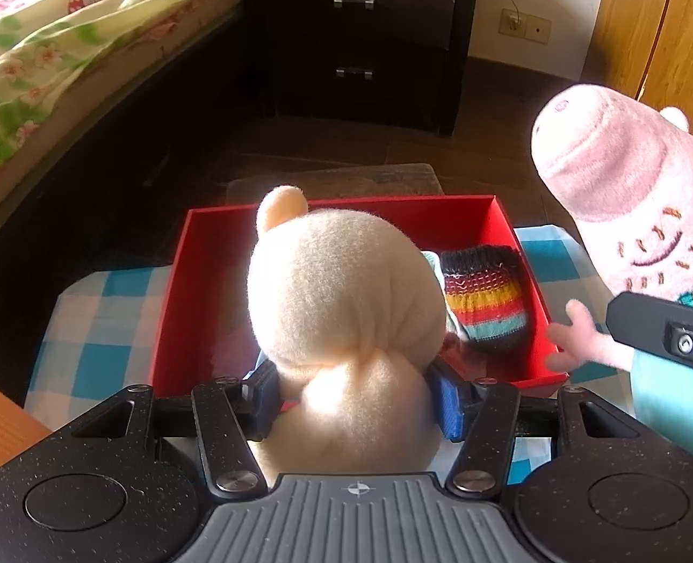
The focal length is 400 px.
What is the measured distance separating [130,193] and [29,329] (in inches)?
12.11

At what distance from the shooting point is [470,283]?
282 mm

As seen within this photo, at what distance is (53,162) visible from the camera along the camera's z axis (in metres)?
0.42

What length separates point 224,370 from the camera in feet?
1.00

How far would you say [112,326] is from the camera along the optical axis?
336 millimetres

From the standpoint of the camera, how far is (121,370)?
1.012ft

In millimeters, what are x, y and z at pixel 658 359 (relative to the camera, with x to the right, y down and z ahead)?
(95, 25, 95)

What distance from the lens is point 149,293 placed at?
361 mm

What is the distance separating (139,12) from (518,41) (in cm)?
112.9

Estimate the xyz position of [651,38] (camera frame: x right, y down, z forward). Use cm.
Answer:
(71.9, -57.0, 61.0)

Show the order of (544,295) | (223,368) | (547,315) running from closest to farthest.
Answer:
(547,315), (223,368), (544,295)

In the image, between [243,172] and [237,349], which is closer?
[237,349]

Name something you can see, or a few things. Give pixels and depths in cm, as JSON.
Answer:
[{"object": "checkered cloth", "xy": [101, 316], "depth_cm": 34.2}, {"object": "striped sock", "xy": [485, 300], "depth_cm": 27.9}, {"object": "cream bear plush", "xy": [343, 294], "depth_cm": 10.6}, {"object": "red box", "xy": [507, 230], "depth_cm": 31.9}, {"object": "pink pig plush", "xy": [644, 214], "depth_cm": 9.5}]

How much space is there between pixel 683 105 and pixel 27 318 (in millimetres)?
1171

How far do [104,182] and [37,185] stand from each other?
5.71 inches

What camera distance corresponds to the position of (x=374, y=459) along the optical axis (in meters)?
0.10

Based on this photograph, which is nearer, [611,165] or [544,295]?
[611,165]

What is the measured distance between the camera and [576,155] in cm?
9.7
